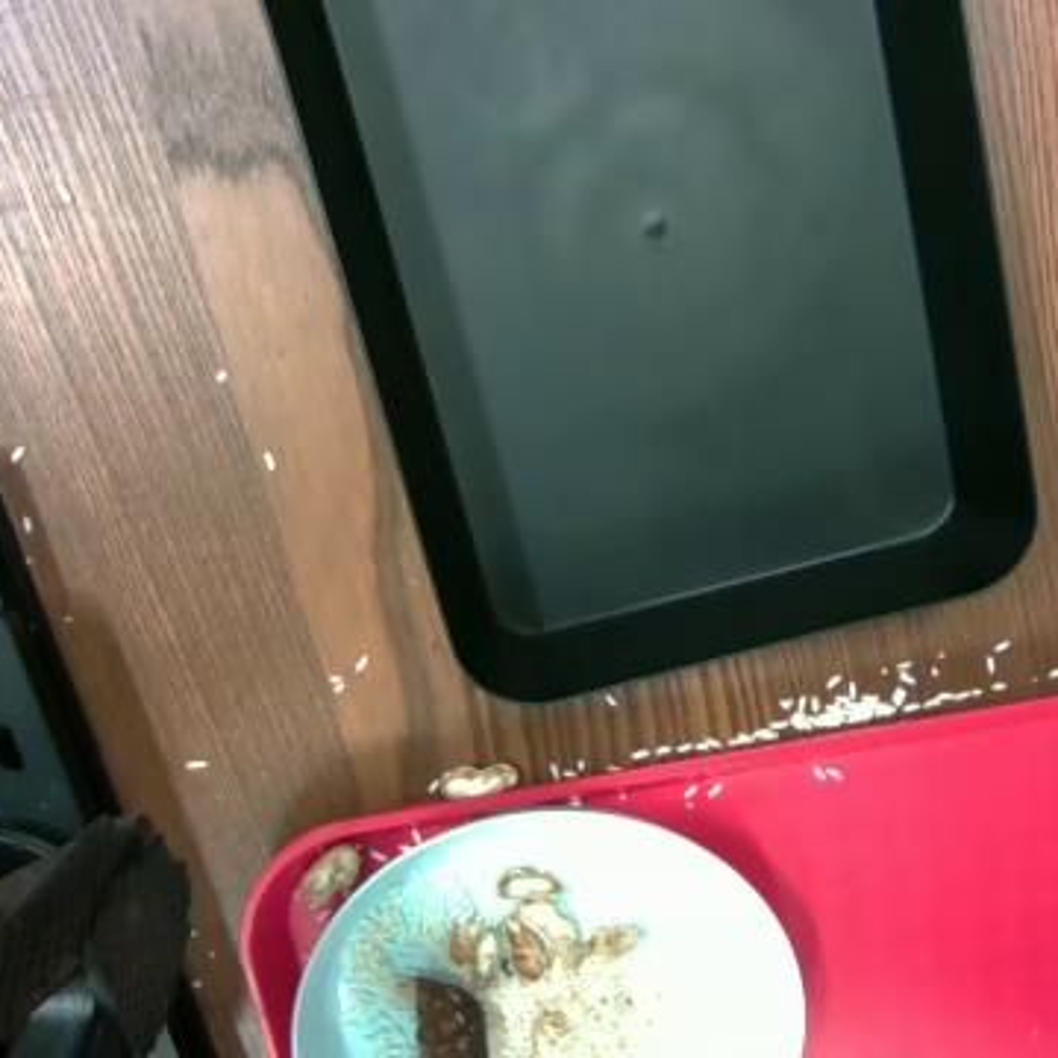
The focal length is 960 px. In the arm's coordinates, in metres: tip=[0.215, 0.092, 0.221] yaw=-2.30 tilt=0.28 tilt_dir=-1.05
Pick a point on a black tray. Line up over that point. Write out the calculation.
Black tray: at (653, 189)
Going straight down, the gripper lands at: (577, 497)
Error right in the image ≈ 0.025 m
Error up in the image ≈ 0.101 m
Image right, in the arm's axes = (cos(yaw), sin(yaw)) = (cos(-2.30), sin(-2.30)) = (-0.666, -0.746)
Image up, in the arm's axes = (-sin(yaw), cos(yaw)) = (0.746, -0.666)
Move = error right × image right + error up × image up = 0.025 × (-0.666, -0.746) + 0.101 × (0.746, -0.666) = (0.059, -0.086) m
Target = tip + move = (0.215, 0.092) + (0.059, -0.086) = (0.274, 0.006) m
Distance to move = √(0.059² + (-0.086)²) = 0.104 m
Lined up before moving (within 0.02 m)? 0.104 ≥ 0.02, so no
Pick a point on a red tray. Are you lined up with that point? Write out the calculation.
Red tray: at (921, 856)
Going straight down, the gripper lands at: (577, 497)
Error right in the image ≈ 0.132 m
Error up in the image ≈ -0.139 m
Image right, in the arm's axes = (cos(yaw), sin(yaw)) = (cos(-2.30), sin(-2.30)) = (-0.666, -0.746)
Image up, in the arm's axes = (-sin(yaw), cos(yaw)) = (0.746, -0.666)
Move = error right × image right + error up × image up = 0.132 × (-0.666, -0.746) + (-0.139) × (0.746, -0.666) = (-0.192, -0.006) m
Target = tip + move = (0.215, 0.092) + (-0.192, -0.006) = (0.023, 0.086) m
Distance to move = √((-0.192)² + (-0.006)²) = 0.192 m
Lined up (within 0.02 m)? 0.192 ≥ 0.02, so no
